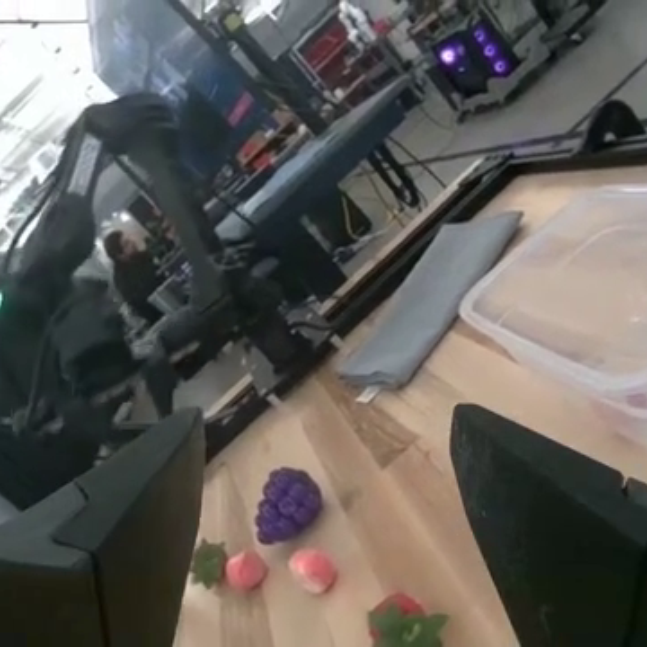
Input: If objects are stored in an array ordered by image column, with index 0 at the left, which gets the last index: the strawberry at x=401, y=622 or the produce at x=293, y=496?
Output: the strawberry
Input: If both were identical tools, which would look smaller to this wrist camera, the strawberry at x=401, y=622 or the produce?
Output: the produce
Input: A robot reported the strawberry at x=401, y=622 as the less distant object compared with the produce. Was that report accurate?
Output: yes
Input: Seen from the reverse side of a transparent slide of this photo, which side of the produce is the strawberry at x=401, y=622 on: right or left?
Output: left
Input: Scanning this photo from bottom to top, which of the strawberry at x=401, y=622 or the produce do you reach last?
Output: the produce
